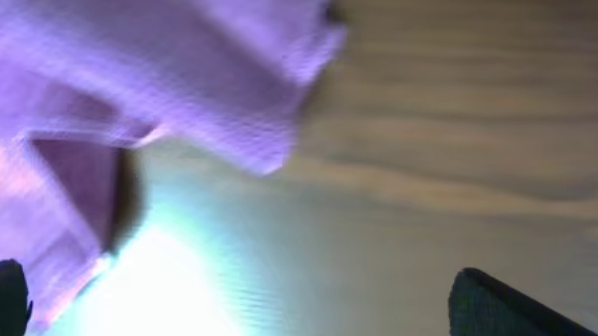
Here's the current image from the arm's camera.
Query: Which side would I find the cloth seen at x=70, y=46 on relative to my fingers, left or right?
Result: Left, judging by the image.
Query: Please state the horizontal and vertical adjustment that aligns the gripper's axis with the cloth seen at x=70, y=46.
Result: Shift 7 cm left and 3 cm up.
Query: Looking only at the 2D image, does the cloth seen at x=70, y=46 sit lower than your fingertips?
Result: No.
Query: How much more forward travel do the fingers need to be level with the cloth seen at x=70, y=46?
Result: It's 12 cm.
